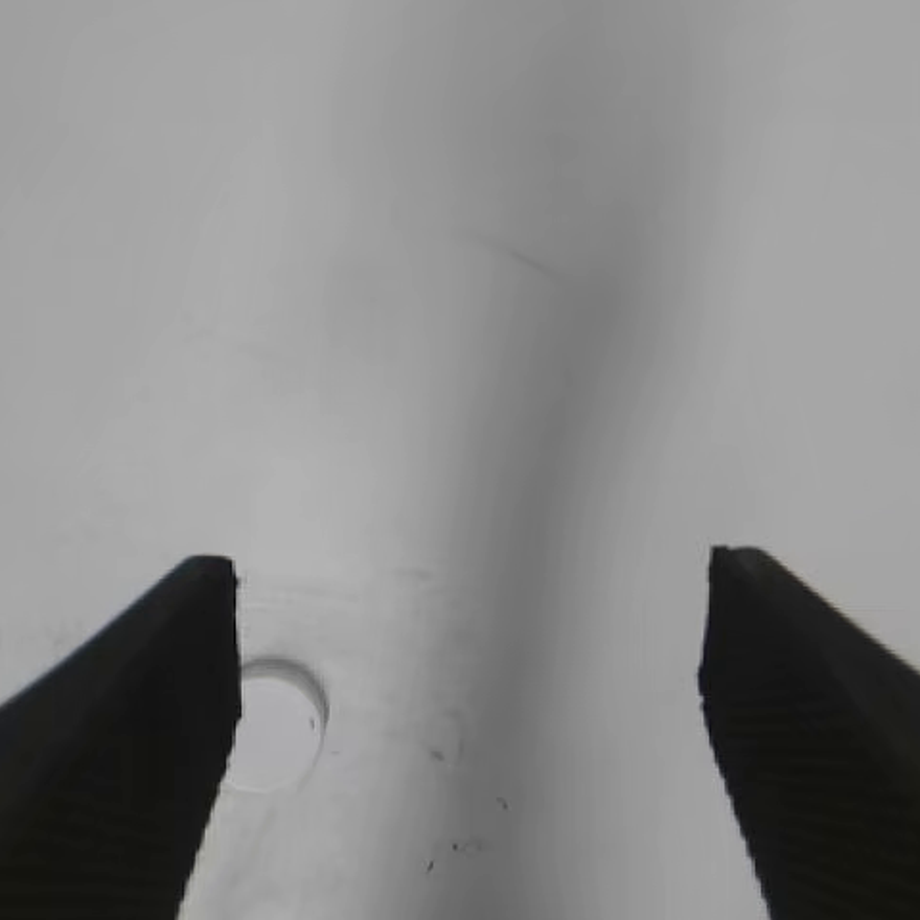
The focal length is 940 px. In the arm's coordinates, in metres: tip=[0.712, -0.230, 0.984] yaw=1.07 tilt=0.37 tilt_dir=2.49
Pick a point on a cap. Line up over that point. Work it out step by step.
Cap: at (276, 725)
Going straight down, the gripper lands at: (432, 467)
Error right in the image: about -0.052 m
Error up in the image: about -0.086 m
Image right, in the arm's axes = (cos(yaw), sin(yaw)) = (cos(1.07), sin(1.07)) = (0.480, 0.877)
Image up, in the arm's axes = (-sin(yaw), cos(yaw)) = (-0.877, 0.480)
Move = error right * image right + error up * image up = -0.052 * (0.480, 0.877) + (-0.086) * (-0.877, 0.480) = (0.050, -0.087) m
New position = tip + move = (0.712, -0.230) + (0.050, -0.087) = (0.762, -0.317) m
Distance to move = sqrt(0.050^2 + (-0.087)^2) = 0.100 m
Lined up already (within 0.02 m)? 0.100 >= 0.02, so no
